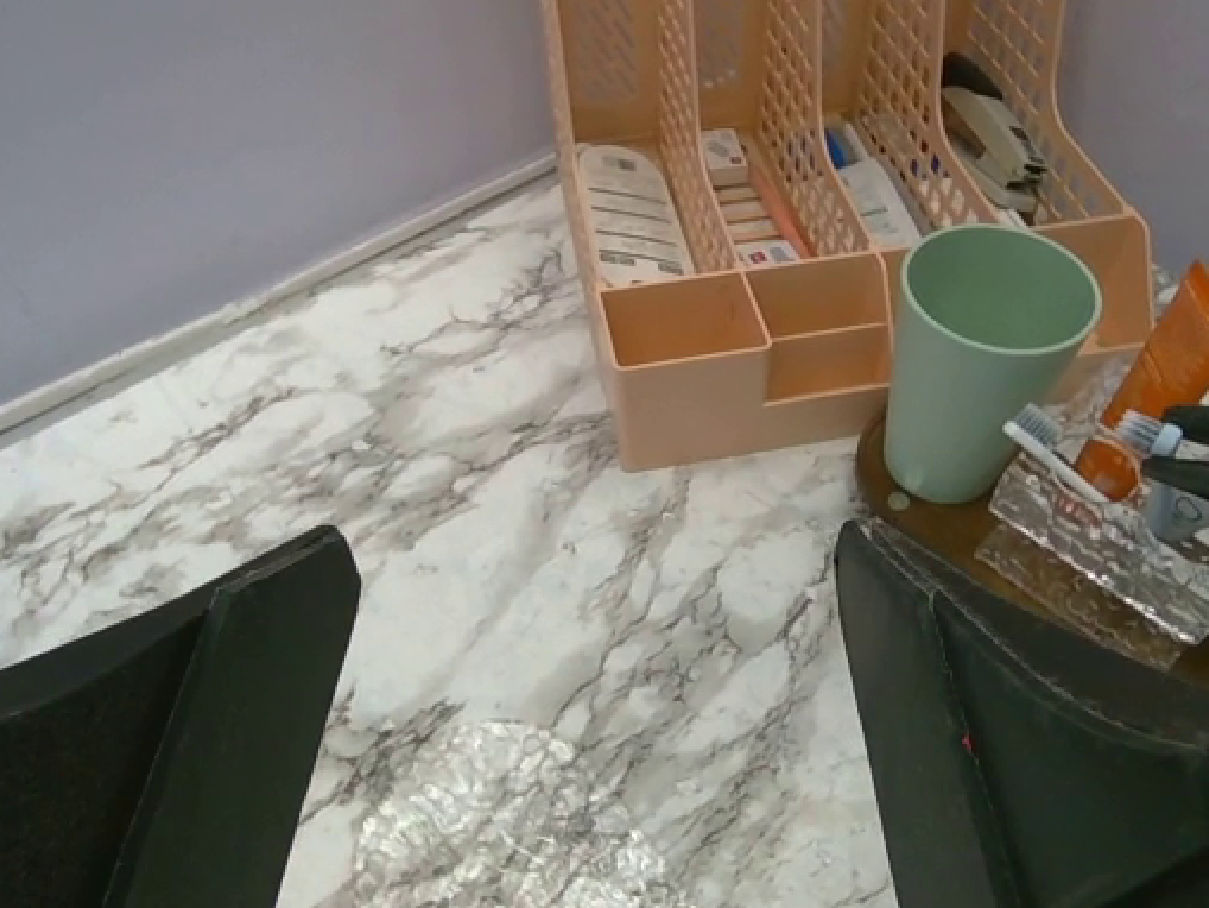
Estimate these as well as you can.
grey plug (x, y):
no grey plug visible
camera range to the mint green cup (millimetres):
392
